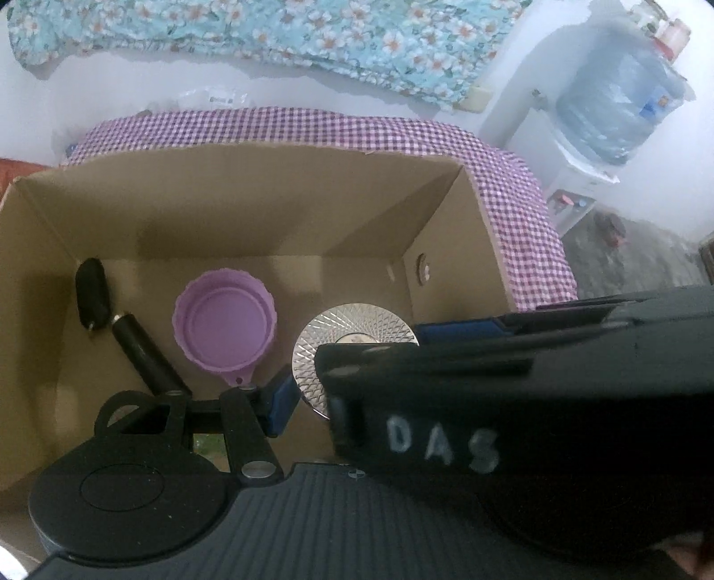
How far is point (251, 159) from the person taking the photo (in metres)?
0.17

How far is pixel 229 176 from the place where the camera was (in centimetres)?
17.3

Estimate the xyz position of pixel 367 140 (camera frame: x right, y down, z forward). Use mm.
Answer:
(9, -161, 323)

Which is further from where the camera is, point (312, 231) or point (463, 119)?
point (463, 119)

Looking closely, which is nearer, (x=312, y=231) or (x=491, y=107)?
(x=312, y=231)

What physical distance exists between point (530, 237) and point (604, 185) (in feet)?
2.20

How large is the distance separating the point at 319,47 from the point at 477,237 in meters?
0.68

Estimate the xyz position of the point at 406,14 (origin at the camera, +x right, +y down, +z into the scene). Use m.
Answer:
(0.102, -0.599, 0.524)

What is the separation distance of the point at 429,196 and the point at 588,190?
2.652 feet

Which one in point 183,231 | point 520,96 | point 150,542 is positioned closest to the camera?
point 150,542

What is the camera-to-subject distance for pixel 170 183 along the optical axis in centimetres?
16.7

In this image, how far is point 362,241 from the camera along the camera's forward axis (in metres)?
0.25

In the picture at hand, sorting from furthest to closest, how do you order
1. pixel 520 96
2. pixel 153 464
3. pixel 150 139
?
pixel 520 96 > pixel 150 139 > pixel 153 464

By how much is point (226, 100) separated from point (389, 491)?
90.2 cm

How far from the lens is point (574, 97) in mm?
599

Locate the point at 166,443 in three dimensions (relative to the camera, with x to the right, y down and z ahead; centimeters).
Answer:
(-4.6, 3.5, 6.4)

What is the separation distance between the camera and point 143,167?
0.15 metres

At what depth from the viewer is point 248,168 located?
6.72 inches

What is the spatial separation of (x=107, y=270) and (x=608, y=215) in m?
1.55

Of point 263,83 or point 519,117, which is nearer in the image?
point 263,83

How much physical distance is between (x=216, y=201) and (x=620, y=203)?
158.3cm

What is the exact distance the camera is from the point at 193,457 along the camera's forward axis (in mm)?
61

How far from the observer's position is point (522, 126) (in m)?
0.78
